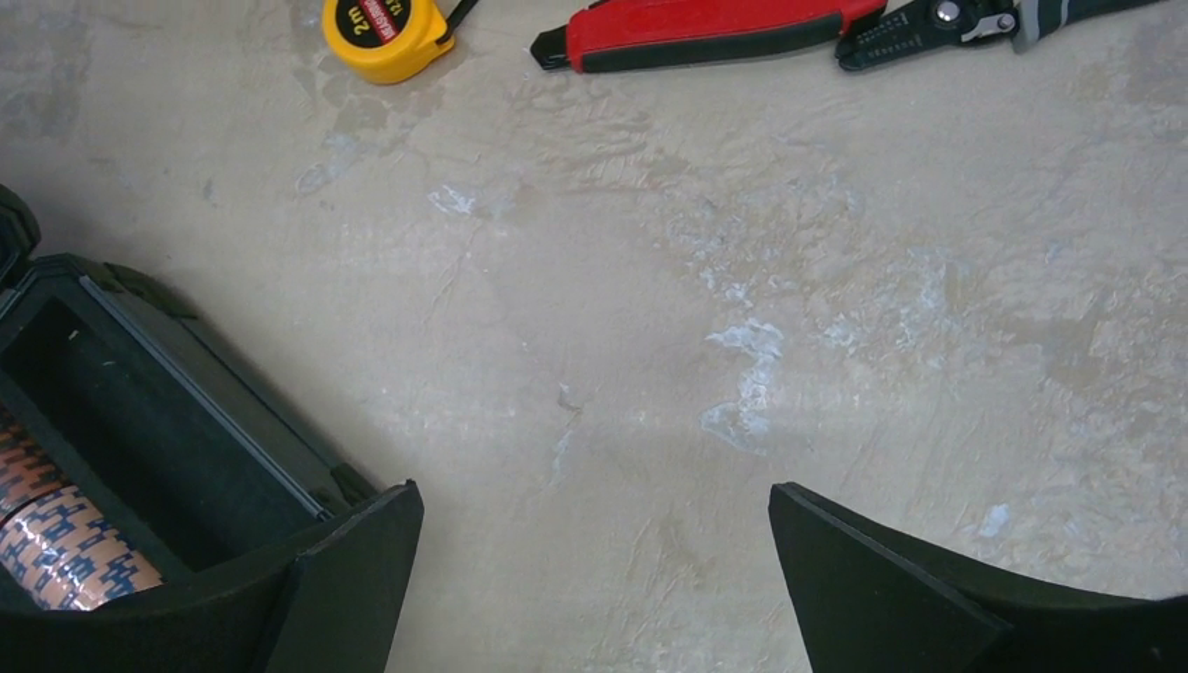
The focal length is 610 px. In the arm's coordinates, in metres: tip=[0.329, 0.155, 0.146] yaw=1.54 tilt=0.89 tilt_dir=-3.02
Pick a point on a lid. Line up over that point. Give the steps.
Lid: pixel (18, 223)
Going straight down, the gripper lands at: (647, 464)
Gap right in the image ≈ -0.279 m
Gap up in the image ≈ 0.109 m
Image right, in the arm's axes = (cos(yaw), sin(yaw)) = (cos(1.54), sin(1.54)) = (0.031, 1.000)
Image up, in the arm's axes = (-sin(yaw), cos(yaw)) = (-1.000, 0.031)
Move = gap right * image right + gap up * image up = -0.279 * (0.031, 1.000) + 0.109 * (-1.000, 0.031) = (-0.118, -0.276) m
Target = tip + move = (0.329, 0.155) + (-0.118, -0.276) = (0.211, -0.121) m
Distance to move = sqrt((-0.118)^2 + (-0.276)^2) = 0.300 m
Already lined up (within 0.02 m)? 0.300 >= 0.02, so no
